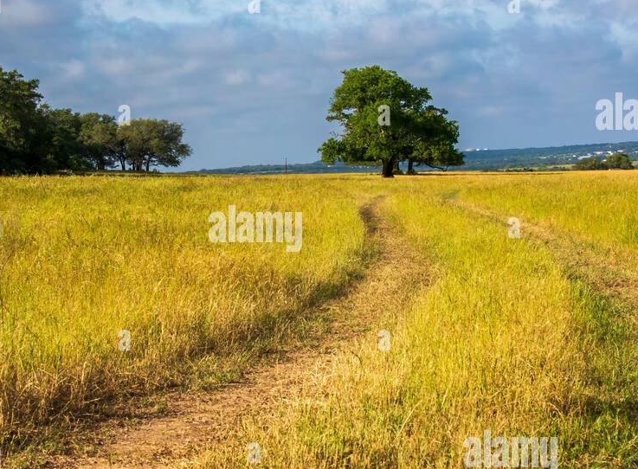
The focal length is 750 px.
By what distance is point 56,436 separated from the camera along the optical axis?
5333 millimetres

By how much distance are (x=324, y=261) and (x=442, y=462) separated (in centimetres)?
841

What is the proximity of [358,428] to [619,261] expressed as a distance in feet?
35.0

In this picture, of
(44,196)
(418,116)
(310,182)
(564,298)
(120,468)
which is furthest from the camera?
(418,116)

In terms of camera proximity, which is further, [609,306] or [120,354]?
[609,306]

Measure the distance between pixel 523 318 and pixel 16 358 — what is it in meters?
5.22

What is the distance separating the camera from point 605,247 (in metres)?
16.1

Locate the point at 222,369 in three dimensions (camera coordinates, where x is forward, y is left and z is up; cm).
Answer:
(735, 96, -133)

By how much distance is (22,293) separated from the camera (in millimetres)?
8482

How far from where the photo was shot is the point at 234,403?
6381mm

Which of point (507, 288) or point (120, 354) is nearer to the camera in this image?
point (120, 354)

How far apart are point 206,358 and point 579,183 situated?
3265 cm

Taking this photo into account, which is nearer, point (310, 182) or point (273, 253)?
point (273, 253)

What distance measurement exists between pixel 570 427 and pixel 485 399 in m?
0.64

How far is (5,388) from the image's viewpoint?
218 inches

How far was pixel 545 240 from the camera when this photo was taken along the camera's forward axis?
17457 mm

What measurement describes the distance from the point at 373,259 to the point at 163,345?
8.11 meters

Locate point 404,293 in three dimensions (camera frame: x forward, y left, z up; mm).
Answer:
(11314, -1261, -887)

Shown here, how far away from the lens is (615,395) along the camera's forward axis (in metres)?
6.35

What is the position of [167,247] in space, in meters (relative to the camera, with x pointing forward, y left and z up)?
(12.36, 2.52, -0.22)

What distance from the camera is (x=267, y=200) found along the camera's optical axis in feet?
81.7

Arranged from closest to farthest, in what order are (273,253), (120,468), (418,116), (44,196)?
(120,468) → (273,253) → (44,196) → (418,116)

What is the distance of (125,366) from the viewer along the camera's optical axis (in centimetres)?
672
